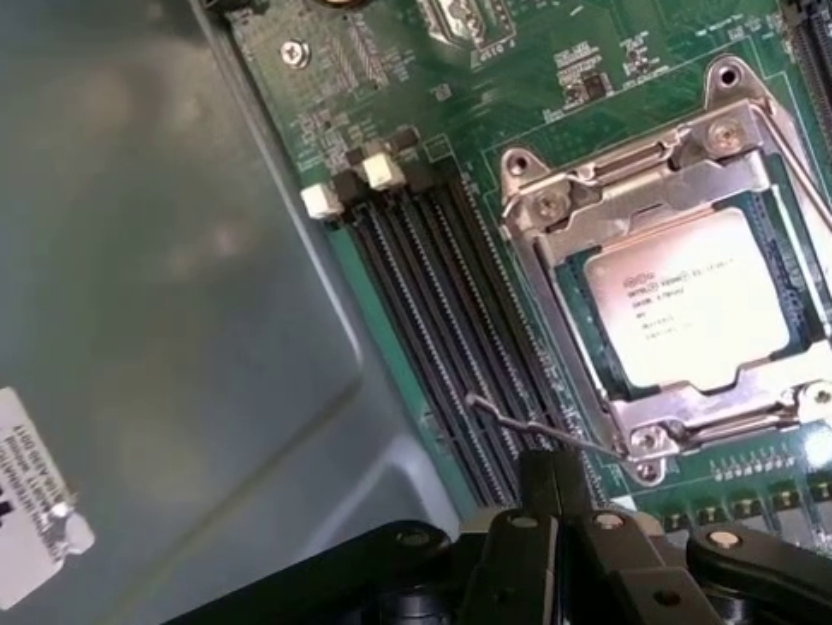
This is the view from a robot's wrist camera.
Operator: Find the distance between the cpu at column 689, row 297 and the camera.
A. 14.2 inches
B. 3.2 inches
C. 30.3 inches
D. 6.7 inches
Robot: D
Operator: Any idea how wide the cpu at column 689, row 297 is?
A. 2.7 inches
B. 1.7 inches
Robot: B
